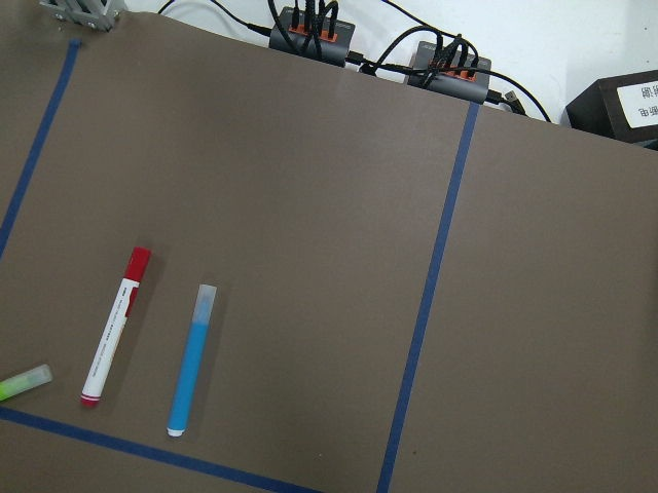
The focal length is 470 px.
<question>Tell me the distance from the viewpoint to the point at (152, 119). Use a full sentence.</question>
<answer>The estimated depth of the point at (152, 119) from the camera is 466 mm.</answer>
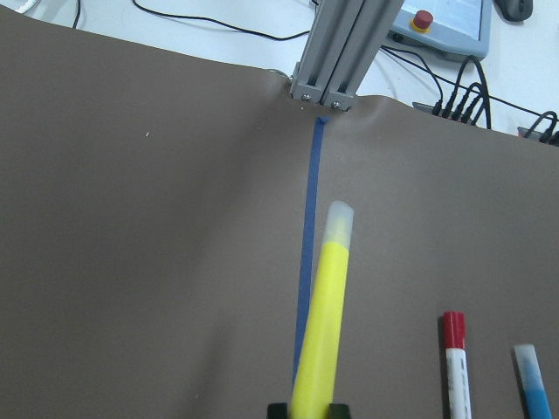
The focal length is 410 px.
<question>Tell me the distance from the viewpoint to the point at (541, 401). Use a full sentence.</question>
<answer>The estimated depth of the point at (541, 401) from the camera is 303 mm.</answer>
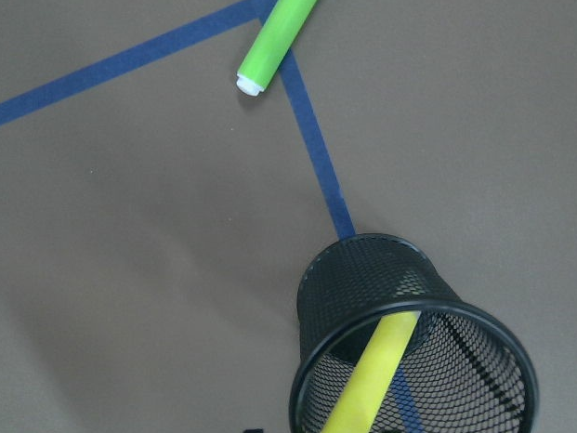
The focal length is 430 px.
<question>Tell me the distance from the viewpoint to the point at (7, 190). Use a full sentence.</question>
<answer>The estimated depth of the point at (7, 190) from the camera is 233 mm.</answer>
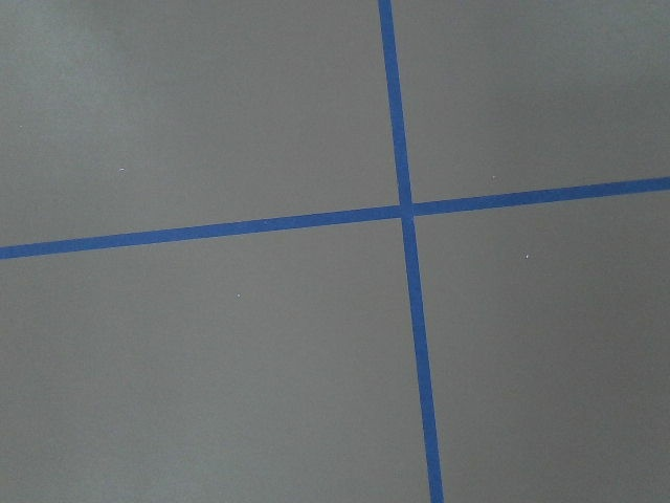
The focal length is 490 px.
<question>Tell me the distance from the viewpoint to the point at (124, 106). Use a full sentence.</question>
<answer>The estimated depth of the point at (124, 106) from the camera is 398 mm.</answer>
